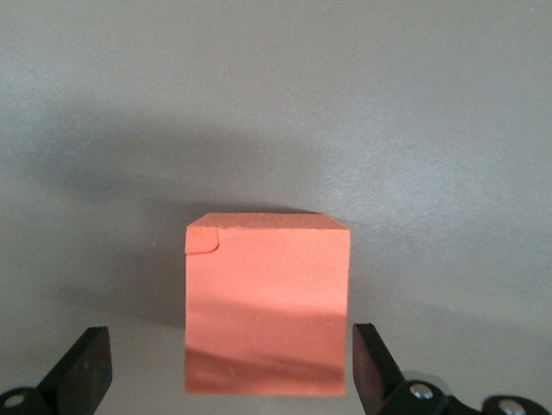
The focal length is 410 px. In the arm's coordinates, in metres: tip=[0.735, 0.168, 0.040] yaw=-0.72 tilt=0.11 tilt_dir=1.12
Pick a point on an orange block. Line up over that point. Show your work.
Orange block: at (269, 301)
Going straight down, the gripper lands at: (232, 330)
Gap right in the picture ≈ 0.015 m
Gap up in the picture ≈ 0.016 m
Picture right, in the arm's axes = (cos(yaw), sin(yaw)) = (cos(-0.72), sin(-0.72)) = (0.752, -0.659)
Picture up, in the arm's axes = (-sin(yaw), cos(yaw)) = (0.659, 0.752)
Move = gap right × picture right + gap up × picture up = 0.015 × (0.752, -0.659) + 0.016 × (0.659, 0.752) = (0.022, 0.002) m
New position = tip + move = (0.735, 0.168) + (0.022, 0.002) = (0.757, 0.170) m
Distance to move = √(0.022² + 0.002²) = 0.022 m
Lined up before the move (within 0.02 m)? 0.022 ≥ 0.02, so no
